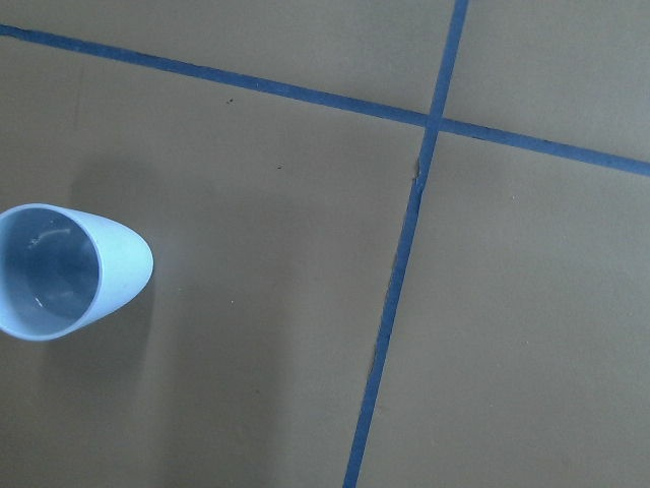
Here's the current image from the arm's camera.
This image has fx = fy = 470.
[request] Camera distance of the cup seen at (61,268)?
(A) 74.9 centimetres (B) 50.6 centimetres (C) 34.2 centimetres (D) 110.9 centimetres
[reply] (C)
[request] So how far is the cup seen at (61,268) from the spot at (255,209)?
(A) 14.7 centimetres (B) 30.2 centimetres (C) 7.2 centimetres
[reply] (A)
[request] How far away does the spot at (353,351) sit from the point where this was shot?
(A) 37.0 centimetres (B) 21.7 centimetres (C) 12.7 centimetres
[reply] (A)
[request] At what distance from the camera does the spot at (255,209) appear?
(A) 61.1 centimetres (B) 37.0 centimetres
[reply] (B)
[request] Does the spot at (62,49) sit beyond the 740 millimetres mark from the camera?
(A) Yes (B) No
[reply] (B)
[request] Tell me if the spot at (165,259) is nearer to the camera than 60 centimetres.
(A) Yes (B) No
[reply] (A)
